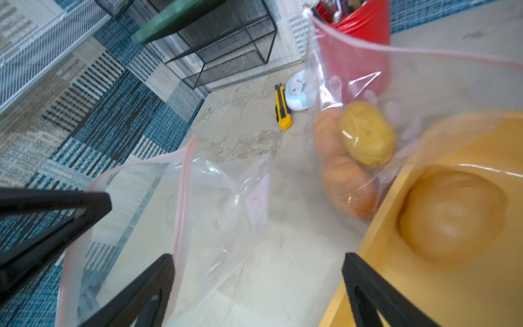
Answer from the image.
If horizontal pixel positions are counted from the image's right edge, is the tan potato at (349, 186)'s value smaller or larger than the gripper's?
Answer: smaller
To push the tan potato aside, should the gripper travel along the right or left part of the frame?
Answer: right
